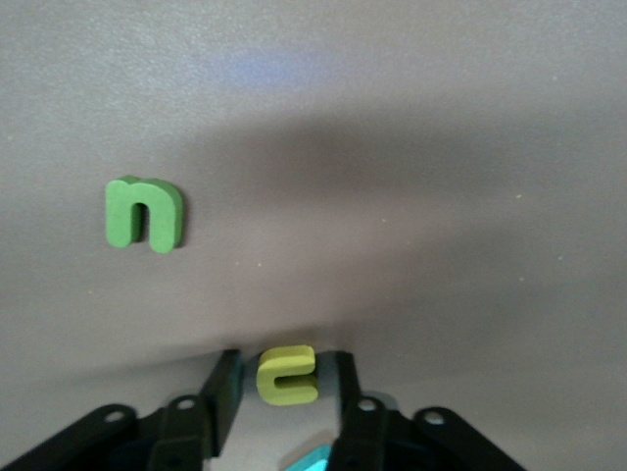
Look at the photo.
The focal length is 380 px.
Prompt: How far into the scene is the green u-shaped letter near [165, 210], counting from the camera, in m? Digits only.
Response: 0.127

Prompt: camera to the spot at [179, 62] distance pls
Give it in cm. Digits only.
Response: 12.1

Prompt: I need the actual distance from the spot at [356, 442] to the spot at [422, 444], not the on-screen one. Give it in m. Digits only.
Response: 0.023

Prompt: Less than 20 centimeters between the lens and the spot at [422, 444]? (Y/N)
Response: Y

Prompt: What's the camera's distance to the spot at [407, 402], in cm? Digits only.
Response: 16.6

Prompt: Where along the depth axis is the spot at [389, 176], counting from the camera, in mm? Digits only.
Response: 135

